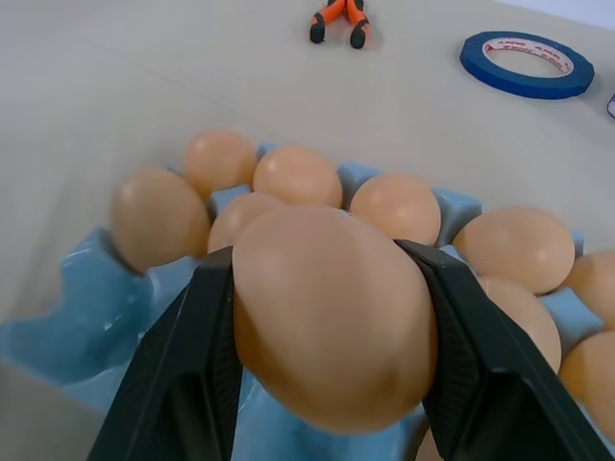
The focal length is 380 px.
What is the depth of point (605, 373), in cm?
11.6
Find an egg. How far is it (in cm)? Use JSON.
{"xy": [336, 321], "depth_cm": 6.7}
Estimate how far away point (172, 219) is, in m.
0.147
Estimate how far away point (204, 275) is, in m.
0.076
